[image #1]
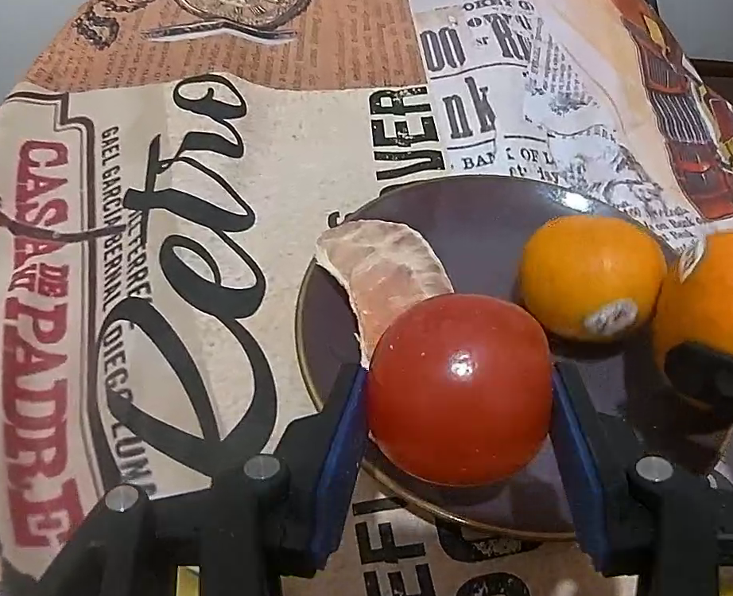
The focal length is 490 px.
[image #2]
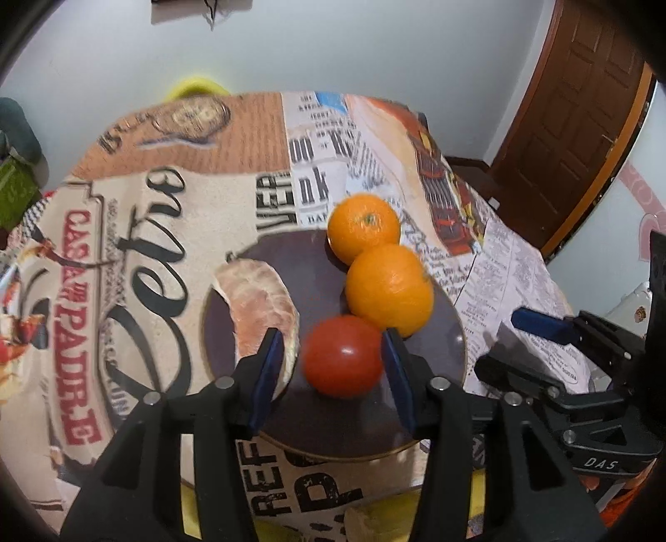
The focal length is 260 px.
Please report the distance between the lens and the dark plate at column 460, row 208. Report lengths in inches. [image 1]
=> 9.5 inches
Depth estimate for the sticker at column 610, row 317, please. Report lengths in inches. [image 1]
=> 6.6 inches
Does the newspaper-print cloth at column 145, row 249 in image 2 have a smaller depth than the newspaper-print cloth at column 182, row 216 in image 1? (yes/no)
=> yes
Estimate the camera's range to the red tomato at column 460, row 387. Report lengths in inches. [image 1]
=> 4.0 inches
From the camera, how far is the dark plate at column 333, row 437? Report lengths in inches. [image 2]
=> 4.7 inches
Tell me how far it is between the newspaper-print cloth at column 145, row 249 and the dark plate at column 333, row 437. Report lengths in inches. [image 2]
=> 8.2 inches
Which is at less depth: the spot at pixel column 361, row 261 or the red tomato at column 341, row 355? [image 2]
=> the red tomato at column 341, row 355
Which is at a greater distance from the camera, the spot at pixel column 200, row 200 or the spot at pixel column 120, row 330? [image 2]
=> the spot at pixel column 200, row 200
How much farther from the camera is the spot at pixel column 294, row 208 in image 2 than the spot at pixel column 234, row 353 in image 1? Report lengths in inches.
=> 2.3 inches
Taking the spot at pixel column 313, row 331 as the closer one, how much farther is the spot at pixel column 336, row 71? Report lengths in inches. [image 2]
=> 31.1 inches
